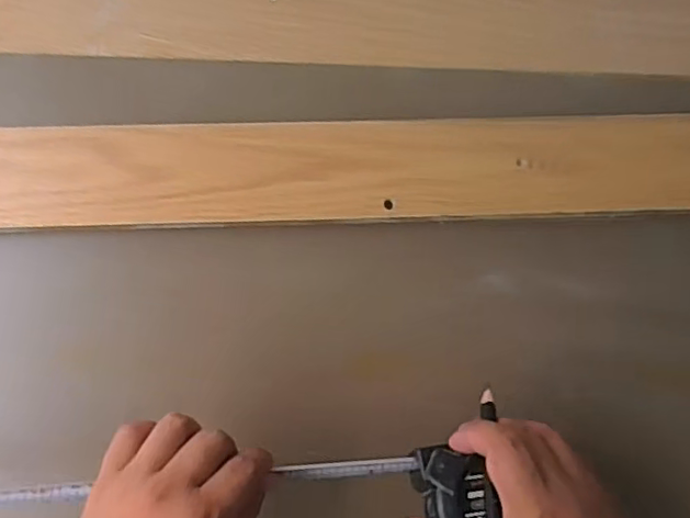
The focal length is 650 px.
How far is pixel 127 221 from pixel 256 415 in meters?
0.182

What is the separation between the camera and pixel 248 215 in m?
0.472

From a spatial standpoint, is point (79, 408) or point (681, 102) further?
point (681, 102)

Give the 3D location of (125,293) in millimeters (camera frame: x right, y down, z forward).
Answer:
(-172, 27, 498)

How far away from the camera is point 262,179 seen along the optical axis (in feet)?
1.535

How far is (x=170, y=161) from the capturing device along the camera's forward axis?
1.511ft

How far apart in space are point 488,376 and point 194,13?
0.363 metres

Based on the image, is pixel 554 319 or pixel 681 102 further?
pixel 681 102

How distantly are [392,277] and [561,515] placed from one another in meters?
0.229

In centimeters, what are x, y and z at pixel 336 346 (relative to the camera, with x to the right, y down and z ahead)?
(-0.8, 7.1, 52.2)

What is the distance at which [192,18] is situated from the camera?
50.5 centimetres

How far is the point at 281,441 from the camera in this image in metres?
0.511

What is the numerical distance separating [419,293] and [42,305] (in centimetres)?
29.4

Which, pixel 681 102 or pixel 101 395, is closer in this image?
pixel 101 395

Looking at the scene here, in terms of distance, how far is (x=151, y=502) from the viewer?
1.087 ft

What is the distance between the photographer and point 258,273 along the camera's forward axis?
520 millimetres

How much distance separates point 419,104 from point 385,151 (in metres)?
0.081

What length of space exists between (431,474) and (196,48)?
35.8cm

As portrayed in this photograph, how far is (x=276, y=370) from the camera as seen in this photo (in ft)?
1.702

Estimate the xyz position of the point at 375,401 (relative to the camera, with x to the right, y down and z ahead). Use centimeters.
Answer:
(2.4, 11.3, 51.3)

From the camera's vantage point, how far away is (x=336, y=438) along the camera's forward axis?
511mm
